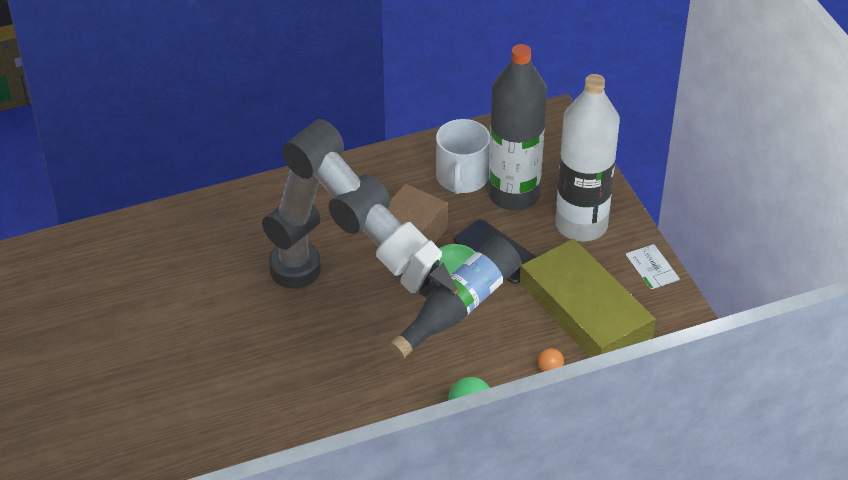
Compute the depth of point 342,198 in camera coordinates.
[1] 2.0 feet
[2] 8.0 feet
[3] 15.9 feet
[4] 4.0 feet
Answer:
2
Camera-to-point 355,327 range?
[1] 25.7 feet
[2] 44.5 feet
[3] 8.6 feet
[4] 14.9 feet
Answer:
3
Work out how far point 690,262 is from the camera's viewpoint.
[1] 5.5 feet
[2] 10.8 feet
Answer:
2
What's the range from the camera to the mug @ 462,155?
[1] 5.2 feet
[2] 9.1 feet
Answer:
2
What's the camera depth reading for the bottle @ 587,163?
[1] 8.6 feet
[2] 15.3 feet
[3] 4.9 feet
Answer:
1
Looking from the camera, how much further away is point 697,265 than point 574,181?
[1] 3.7 feet
[2] 6.9 feet
[3] 13.1 feet
[4] 1.9 feet
Answer:
4
Between the bottle @ 587,163 and point 355,327, what's the distance?
[1] 1.5 feet
[2] 3.2 feet
[3] 6.8 feet
Answer:
1
Find the distance between point 529,57 and the camera.
[1] 8.6 feet
[2] 5.2 feet
[3] 14.2 feet
Answer:
1
